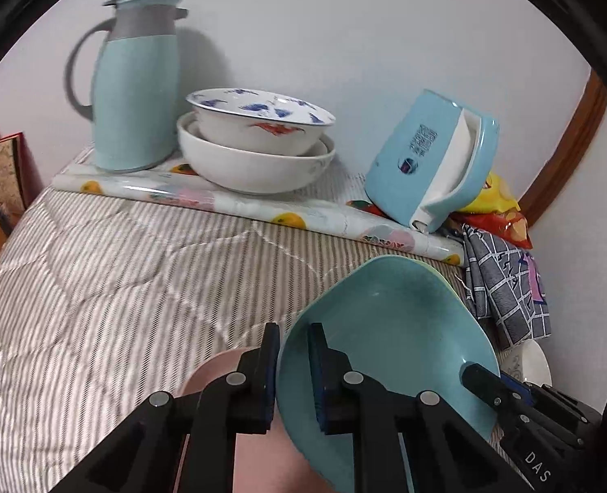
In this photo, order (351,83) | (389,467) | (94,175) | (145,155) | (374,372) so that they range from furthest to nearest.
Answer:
(351,83)
(145,155)
(94,175)
(374,372)
(389,467)

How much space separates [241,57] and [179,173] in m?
0.20

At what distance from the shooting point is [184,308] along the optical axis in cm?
18.4

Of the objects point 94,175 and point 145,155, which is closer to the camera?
point 94,175

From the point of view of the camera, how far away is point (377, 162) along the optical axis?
35.0cm

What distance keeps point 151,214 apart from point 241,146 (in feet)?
0.40

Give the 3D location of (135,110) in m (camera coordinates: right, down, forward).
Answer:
(-0.193, -0.167, 0.213)

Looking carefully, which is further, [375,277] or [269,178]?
[269,178]

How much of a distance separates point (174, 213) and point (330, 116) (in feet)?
0.72

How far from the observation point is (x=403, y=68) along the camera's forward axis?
0.30 metres

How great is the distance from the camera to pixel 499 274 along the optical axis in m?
0.27

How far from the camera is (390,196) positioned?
333 mm

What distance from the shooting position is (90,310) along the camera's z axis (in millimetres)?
149

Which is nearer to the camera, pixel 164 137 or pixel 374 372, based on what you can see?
pixel 374 372

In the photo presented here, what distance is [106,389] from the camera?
0.12 metres

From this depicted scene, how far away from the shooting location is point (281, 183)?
0.821 feet

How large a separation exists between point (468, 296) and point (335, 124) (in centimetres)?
34.1

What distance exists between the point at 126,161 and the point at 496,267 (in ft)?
1.68

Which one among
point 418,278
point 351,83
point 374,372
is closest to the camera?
point 374,372

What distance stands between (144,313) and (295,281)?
0.14 m

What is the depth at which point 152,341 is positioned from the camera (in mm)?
157

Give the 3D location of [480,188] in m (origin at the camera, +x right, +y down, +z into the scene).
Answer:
(0.201, -0.071, 0.228)

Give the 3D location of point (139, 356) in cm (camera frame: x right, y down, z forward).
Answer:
(-12.4, 8.1, 14.5)
